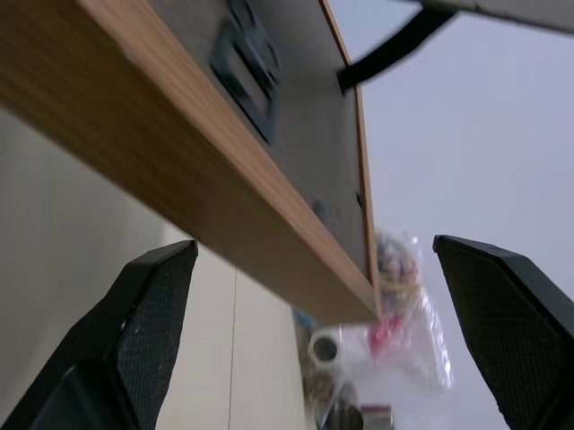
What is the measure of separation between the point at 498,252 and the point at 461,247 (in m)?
0.011

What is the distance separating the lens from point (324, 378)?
48.4cm

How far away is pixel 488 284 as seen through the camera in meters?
0.076

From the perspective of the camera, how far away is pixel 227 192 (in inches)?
3.18

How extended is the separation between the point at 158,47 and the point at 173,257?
1.75 inches

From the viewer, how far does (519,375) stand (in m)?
0.068

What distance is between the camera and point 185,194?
8.3cm

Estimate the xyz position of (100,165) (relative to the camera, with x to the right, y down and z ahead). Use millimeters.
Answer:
(-40, -11, 77)

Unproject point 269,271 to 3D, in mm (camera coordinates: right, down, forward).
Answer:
(-4, 17, 105)

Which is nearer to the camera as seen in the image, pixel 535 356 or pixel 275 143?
pixel 535 356

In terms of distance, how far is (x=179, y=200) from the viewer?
0.278ft

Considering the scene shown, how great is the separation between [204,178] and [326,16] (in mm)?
214

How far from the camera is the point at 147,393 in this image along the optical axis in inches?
2.65

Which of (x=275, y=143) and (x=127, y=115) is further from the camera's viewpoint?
(x=275, y=143)

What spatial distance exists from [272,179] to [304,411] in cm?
48.8

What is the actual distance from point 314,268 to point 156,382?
50mm

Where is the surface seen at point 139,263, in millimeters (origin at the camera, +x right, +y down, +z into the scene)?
(-31, 11, 77)

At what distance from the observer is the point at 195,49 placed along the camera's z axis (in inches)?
2.90

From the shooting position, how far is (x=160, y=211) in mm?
91

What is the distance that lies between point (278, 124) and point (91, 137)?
0.177ft
